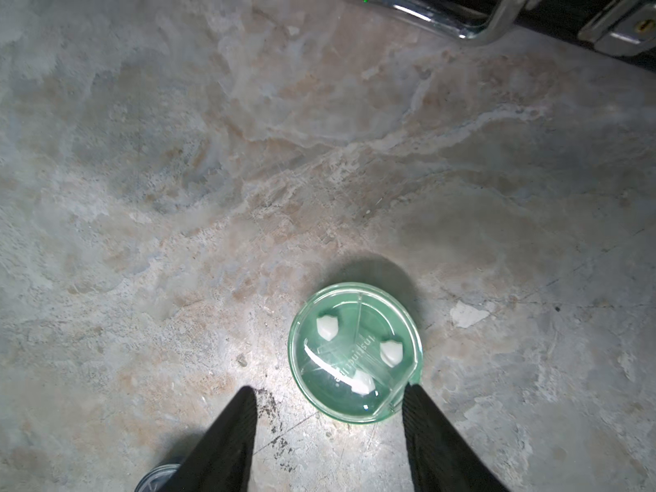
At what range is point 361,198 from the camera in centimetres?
16.6

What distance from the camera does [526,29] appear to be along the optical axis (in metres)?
0.151

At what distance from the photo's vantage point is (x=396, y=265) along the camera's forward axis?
166mm

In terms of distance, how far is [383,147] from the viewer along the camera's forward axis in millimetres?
163

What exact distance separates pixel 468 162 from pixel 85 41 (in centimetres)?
26.4

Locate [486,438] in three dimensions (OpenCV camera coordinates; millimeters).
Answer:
(92, 105, 164)

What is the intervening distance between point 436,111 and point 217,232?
5.90 inches

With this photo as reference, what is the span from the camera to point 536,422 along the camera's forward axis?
0.160 m

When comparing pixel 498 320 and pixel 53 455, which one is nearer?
pixel 498 320

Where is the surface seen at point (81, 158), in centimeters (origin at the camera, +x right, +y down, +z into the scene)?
(-17.5, -5.8, 19.1)

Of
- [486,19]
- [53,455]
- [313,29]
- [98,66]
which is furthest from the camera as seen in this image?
[53,455]

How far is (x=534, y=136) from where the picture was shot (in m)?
0.153

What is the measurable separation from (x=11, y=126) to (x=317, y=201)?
0.237 meters

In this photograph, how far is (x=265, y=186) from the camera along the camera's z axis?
0.174 meters

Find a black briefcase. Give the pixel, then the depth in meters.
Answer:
[605,26], 0.123 meters

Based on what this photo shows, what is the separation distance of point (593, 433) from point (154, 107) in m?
0.322

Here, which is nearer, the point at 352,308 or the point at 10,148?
the point at 352,308

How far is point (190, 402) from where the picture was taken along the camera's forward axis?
190mm
